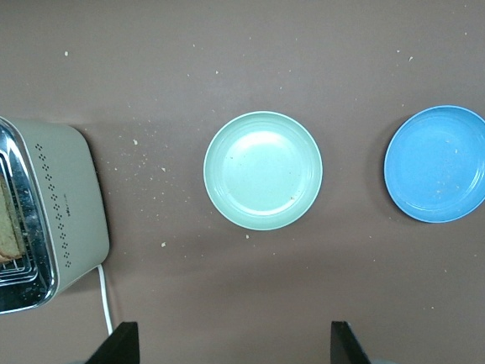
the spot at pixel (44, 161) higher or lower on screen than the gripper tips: higher
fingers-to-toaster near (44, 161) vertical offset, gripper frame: 10 centimeters up
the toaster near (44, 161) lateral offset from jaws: 26 centimeters to the left
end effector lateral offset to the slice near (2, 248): 28 centimeters to the left
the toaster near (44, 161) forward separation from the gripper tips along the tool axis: 26 centimeters
